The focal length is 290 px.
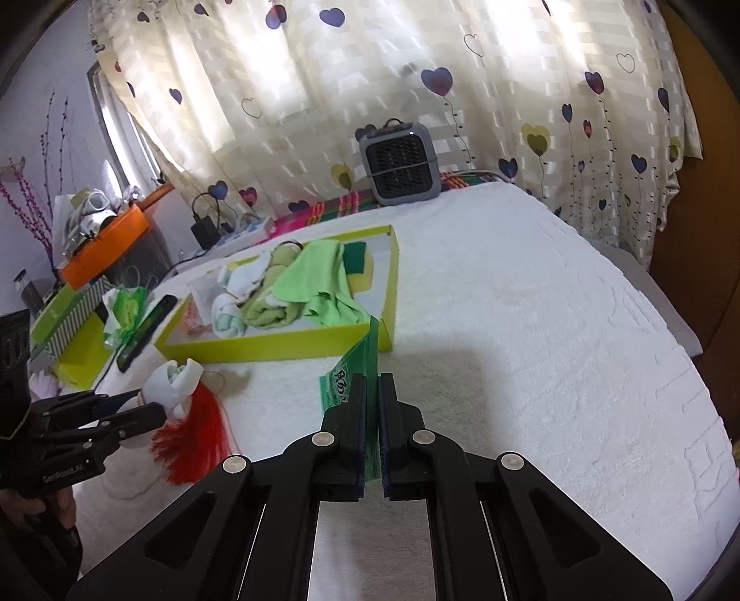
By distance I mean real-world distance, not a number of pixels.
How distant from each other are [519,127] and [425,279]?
0.485m

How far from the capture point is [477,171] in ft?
1.652

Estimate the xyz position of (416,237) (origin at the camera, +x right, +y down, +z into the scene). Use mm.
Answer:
(59, -88, 334)

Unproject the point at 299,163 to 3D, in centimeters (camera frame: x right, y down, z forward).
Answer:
(-14.4, -30.6, 52.6)

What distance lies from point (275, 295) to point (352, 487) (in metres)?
0.209

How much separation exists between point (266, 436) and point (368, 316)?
12.0cm

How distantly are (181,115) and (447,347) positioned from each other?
66.5cm

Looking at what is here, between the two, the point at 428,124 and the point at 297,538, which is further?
the point at 428,124

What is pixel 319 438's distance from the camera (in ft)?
0.248

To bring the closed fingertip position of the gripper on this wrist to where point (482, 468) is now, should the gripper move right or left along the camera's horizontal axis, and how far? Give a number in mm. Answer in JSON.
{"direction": "right", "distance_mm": 31}

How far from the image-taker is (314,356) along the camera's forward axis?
0.229 metres

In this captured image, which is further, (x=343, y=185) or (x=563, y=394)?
(x=343, y=185)

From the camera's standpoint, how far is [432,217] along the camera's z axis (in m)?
0.362

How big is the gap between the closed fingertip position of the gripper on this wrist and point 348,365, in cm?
1.6

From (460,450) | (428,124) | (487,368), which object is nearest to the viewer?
(460,450)

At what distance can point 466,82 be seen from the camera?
0.384 m

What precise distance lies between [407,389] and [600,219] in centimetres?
82.3

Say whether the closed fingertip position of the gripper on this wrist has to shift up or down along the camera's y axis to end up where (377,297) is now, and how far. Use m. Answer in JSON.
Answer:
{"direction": "up", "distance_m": 0.048}

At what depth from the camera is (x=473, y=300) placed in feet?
0.755

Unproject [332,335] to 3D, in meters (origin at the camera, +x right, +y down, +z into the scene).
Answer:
(-0.026, 0.019, 0.207)

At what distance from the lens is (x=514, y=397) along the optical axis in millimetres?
155

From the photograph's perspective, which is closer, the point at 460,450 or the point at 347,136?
the point at 460,450

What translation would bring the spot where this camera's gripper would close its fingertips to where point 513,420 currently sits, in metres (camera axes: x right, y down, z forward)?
(0.085, 0.029, 0.016)

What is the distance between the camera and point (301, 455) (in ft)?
0.225

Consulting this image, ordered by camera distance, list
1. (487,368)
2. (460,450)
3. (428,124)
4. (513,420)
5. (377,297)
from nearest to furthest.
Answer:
(460,450)
(513,420)
(487,368)
(377,297)
(428,124)

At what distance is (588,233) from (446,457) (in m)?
0.860

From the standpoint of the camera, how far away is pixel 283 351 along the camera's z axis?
22.9cm
